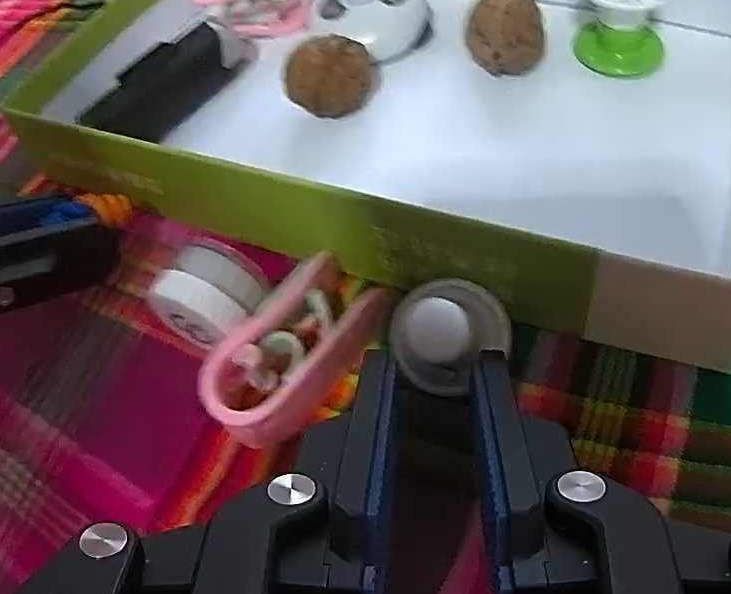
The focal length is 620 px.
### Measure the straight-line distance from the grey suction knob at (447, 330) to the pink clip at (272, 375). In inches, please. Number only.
1.7

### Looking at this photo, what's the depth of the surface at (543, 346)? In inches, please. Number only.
5.5

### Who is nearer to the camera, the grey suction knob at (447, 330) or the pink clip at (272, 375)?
grey suction knob

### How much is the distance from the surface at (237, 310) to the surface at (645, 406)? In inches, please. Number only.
3.7

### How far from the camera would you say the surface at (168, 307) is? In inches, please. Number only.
5.6

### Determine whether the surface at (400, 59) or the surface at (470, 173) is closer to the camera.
surface at (470, 173)

